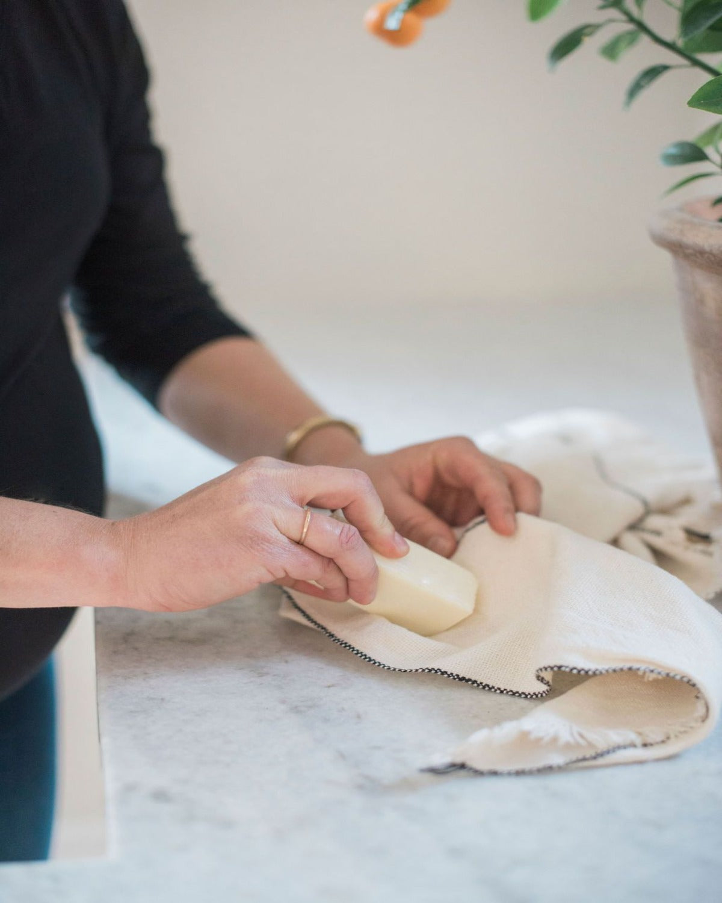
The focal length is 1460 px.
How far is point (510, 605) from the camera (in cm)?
96.4
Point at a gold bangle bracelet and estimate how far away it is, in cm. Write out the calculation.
Pixel: (311, 428)
Endpoints: (283, 442), (355, 424)
Size in pixels = √((355 - 283)² + (442 - 424)²) = 74 px
Actual size ≈ 6.0 cm
Distance = focal length · actual size / size in pixels = 1460 · 6.0 / 74 = 118.4 cm
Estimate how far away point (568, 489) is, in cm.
113.8
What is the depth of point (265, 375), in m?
1.29
